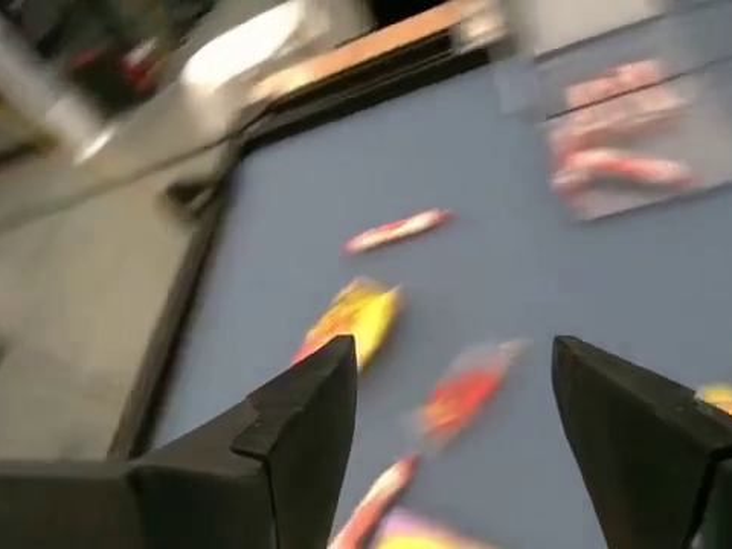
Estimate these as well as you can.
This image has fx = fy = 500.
Looking at the yellow packet at 359,314 and the striped pink-red candy roll at 406,227, the one closer to the robot's fingers is the yellow packet.
